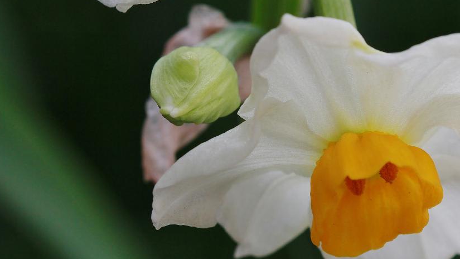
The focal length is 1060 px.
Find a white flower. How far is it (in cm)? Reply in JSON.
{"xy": [362, 148], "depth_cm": 9.9}
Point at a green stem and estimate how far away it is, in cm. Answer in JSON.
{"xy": [235, 40], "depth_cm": 10.2}
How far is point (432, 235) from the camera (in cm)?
11.1
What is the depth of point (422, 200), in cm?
10.0
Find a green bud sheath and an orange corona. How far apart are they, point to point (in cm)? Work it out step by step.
Green bud sheath: at (203, 77), depth ≈ 8.9 cm
Orange corona: at (370, 193), depth ≈ 10.1 cm
Offset in the image plane ≈ 1.8 cm
Depth offset = 10.1 - 8.9 = 1.2 cm
Total distance = √(offset in the image plane² + depth offset²) = √(1.8² + 1.2²) = 2.2 cm
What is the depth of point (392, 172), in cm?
10.1
